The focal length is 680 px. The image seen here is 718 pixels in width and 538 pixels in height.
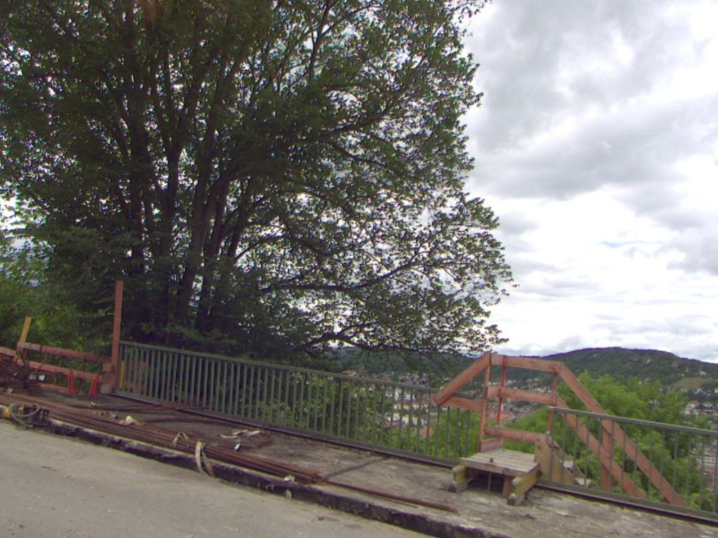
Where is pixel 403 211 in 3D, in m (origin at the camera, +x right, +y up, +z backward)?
(1.18, 1.51, -19.59)

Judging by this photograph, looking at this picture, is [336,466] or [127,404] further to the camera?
[127,404]

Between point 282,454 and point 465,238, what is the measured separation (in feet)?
30.7

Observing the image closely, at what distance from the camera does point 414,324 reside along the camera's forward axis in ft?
50.5

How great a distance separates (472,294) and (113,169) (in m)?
9.21

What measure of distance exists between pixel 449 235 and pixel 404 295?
1869 millimetres

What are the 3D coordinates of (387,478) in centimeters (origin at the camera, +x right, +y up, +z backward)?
(36, -254, -853)

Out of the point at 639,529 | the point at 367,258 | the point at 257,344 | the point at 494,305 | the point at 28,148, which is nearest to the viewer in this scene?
the point at 639,529

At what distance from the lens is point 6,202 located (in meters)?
19.2

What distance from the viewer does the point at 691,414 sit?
105 ft

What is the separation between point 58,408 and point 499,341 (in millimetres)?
11221

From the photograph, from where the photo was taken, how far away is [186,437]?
8671 mm

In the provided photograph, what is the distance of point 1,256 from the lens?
19.7 metres

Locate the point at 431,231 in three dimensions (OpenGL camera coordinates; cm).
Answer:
(172, 87, -1726)

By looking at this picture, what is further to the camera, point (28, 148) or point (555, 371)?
point (28, 148)

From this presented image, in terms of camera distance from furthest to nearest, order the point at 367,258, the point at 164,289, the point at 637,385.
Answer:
1. the point at 637,385
2. the point at 367,258
3. the point at 164,289

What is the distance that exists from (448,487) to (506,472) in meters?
0.71

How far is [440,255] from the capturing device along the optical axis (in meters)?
15.5

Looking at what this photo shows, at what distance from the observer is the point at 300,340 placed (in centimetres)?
1468

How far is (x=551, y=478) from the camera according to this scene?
30.1ft

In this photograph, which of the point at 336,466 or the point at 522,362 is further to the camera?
the point at 522,362

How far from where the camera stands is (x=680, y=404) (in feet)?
101

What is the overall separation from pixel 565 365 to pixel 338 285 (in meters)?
9.02
